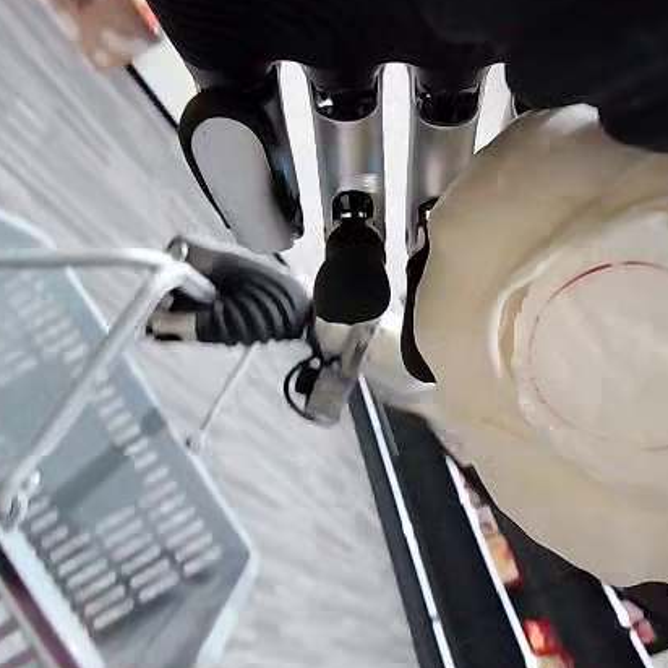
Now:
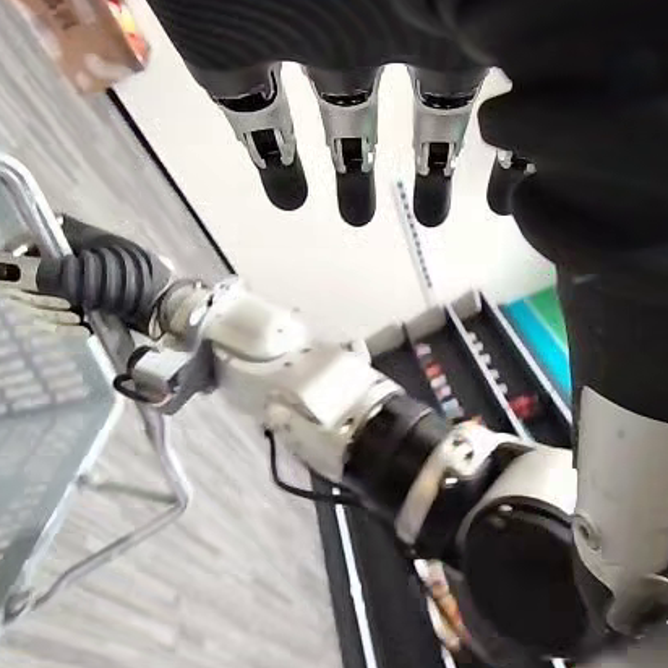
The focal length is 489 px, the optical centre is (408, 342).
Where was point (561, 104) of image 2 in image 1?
on the gripper
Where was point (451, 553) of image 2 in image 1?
moved
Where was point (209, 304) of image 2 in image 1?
moved
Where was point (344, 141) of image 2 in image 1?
moved
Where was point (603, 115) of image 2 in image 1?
on the gripper
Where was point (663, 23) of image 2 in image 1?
on the gripper
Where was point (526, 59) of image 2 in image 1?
on the gripper
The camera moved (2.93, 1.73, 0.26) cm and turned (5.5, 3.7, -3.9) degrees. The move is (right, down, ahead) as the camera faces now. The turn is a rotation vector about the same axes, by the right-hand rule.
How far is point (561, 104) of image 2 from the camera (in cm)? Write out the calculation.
In image 1: it moves with the camera, so can't triangulate
Depth by eye ≈ 5.8 cm
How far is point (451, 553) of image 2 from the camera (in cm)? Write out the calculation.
In image 1: it moved, so can't triangulate
Depth by eye ≈ 25.2 cm
